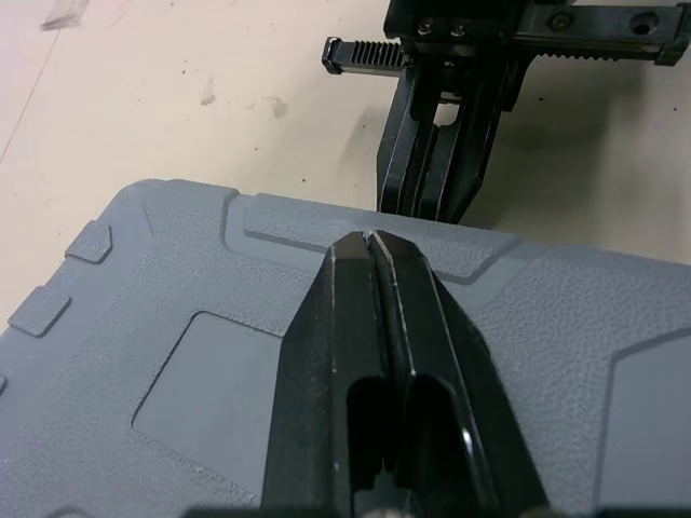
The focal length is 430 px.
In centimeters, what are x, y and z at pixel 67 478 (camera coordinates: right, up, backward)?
(-6.0, -4.7, -8.9)

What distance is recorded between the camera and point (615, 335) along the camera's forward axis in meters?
0.08

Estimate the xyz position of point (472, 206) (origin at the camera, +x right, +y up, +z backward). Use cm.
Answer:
(4.5, 1.9, -14.9)

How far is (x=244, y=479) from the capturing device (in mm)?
81

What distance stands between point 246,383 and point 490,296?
0.185ft

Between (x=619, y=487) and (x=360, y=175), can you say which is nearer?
(x=619, y=487)

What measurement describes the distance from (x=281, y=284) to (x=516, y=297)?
0.06 meters

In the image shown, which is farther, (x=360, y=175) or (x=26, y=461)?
(x=360, y=175)

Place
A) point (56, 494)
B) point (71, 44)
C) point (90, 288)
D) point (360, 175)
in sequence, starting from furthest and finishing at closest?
point (71, 44), point (360, 175), point (90, 288), point (56, 494)

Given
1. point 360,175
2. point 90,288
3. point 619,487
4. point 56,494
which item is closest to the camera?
point 619,487

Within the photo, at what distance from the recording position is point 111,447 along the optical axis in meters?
0.09

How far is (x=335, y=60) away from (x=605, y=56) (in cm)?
9.5

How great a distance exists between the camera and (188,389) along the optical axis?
94 millimetres

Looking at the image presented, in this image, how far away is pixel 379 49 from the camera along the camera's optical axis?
0.16 m

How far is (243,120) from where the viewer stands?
0.736 ft

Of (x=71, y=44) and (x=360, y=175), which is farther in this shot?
(x=71, y=44)

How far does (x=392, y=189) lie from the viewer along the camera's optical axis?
0.13 metres

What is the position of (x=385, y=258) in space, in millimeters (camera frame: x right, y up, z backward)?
(8, 0, -80)

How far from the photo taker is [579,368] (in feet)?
0.25

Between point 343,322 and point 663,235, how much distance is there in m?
0.12

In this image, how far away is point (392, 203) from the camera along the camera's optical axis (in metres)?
0.14

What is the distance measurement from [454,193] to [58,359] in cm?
12.0
